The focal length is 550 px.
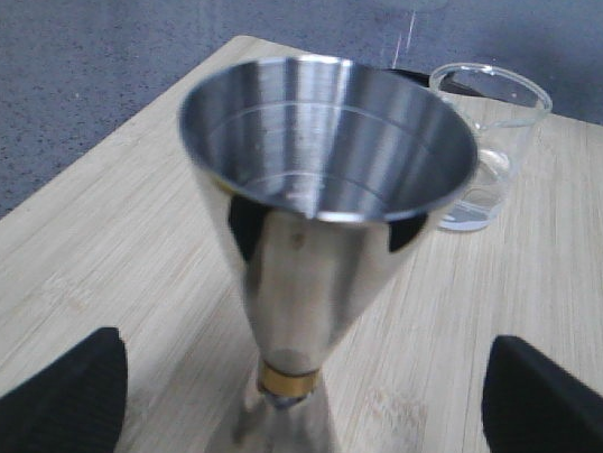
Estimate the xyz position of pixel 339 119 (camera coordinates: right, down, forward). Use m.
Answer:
(0.007, -0.021, 0.108)

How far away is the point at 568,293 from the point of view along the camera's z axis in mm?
228

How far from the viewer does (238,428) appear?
5.69 inches

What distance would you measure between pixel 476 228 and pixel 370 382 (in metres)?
0.102

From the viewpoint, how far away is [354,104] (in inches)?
4.19

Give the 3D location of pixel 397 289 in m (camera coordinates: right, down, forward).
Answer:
(0.038, 0.025, 0.220)

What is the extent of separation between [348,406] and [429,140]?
11.0 centimetres

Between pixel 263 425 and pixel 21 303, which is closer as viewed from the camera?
pixel 263 425

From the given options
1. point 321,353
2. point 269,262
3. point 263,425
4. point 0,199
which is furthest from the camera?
point 0,199

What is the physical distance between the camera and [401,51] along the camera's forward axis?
445mm

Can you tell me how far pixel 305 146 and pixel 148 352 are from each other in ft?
0.360

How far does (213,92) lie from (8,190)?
0.211 meters

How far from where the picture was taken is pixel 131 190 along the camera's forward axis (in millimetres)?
250

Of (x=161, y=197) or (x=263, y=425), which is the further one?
(x=161, y=197)

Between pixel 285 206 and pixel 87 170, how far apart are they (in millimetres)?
208

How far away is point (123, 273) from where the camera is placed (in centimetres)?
21.2

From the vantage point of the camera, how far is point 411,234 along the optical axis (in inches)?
3.11

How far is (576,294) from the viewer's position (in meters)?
0.228

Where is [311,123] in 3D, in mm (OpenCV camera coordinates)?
(2, -20, 108)

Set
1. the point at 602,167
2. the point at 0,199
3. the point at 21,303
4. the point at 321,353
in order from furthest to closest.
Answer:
the point at 602,167
the point at 0,199
the point at 21,303
the point at 321,353

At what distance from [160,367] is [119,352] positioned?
0.268 feet

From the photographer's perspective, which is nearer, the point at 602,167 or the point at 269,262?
the point at 269,262

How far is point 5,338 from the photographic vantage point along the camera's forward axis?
185 millimetres
